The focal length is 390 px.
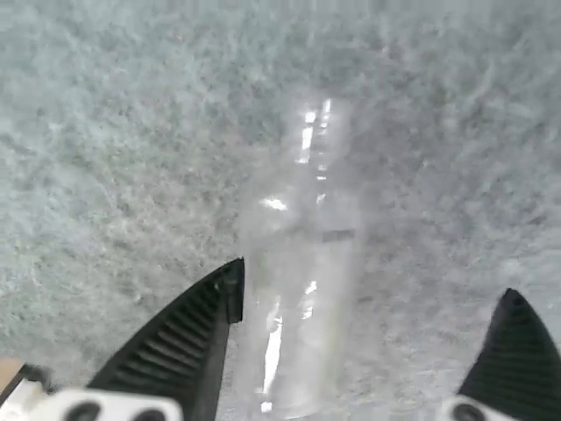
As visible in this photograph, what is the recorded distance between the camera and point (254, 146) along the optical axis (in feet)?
0.452

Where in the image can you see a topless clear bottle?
(298, 290)

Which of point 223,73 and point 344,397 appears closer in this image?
point 223,73

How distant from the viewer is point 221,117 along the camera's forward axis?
0.440 feet

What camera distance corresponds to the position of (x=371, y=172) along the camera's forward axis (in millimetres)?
139

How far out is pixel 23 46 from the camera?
130 millimetres

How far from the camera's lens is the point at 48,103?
0.139 m

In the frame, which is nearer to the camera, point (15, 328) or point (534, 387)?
point (534, 387)

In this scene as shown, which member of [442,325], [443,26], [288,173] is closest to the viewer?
[443,26]

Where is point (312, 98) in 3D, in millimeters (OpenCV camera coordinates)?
(8, -37, 128)

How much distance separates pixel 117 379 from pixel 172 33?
0.326 feet

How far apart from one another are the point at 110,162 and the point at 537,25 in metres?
0.146

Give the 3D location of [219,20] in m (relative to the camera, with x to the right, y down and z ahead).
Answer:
(-0.021, -0.058, 0.120)

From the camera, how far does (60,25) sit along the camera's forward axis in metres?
0.126

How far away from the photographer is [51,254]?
0.556 feet

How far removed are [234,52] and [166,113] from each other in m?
0.032

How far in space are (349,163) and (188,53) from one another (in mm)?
64

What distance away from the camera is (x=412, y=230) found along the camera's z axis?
0.149 metres
